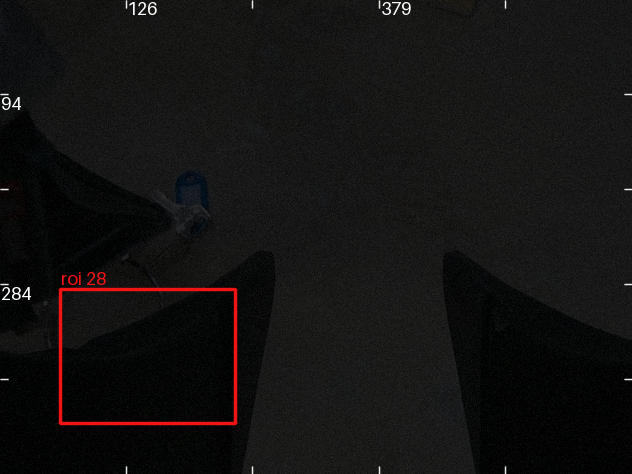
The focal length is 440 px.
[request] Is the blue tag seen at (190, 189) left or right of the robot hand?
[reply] Left
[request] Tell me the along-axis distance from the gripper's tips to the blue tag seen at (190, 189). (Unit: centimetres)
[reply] 13.4 cm
